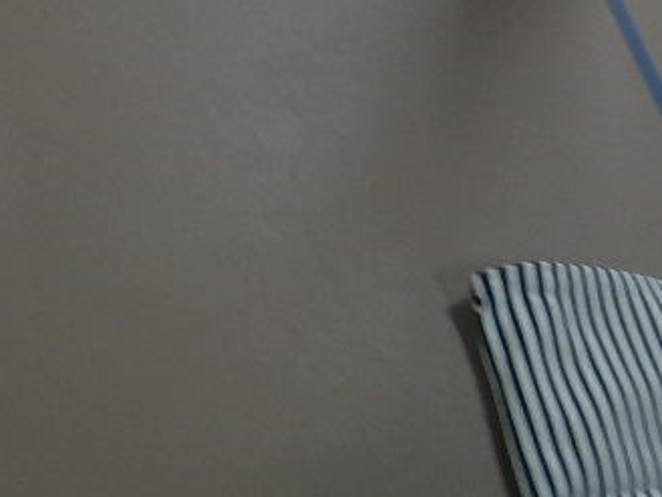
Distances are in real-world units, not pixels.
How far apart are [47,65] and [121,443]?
0.504 ft

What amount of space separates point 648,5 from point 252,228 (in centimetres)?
25.7

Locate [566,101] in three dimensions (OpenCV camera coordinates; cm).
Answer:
(10.4, -6.5, 43.0)

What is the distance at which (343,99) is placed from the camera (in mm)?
390

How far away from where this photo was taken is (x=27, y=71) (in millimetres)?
350

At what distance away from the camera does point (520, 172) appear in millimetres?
399

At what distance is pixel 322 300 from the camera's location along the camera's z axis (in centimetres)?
33.6

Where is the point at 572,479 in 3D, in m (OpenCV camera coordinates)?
(0.083, 0.080, 0.326)

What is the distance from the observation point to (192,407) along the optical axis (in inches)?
11.77

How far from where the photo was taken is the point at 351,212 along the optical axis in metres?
0.361

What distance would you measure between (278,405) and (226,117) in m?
0.121

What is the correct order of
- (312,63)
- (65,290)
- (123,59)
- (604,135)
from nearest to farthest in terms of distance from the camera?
1. (65,290)
2. (123,59)
3. (312,63)
4. (604,135)

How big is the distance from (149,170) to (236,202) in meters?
0.034

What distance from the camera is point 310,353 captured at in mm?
323

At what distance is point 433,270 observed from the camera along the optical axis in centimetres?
35.8

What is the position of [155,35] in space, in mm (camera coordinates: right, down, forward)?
(-71, -86, 379)

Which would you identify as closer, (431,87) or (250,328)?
(250,328)

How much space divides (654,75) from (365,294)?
0.205m

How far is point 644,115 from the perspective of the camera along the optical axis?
0.440m

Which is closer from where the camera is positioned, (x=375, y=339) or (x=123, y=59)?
(x=375, y=339)

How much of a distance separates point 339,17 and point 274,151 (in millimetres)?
84

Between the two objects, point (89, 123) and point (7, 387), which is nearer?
point (7, 387)

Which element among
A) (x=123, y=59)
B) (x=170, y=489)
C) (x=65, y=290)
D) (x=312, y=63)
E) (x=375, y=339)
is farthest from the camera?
(x=312, y=63)
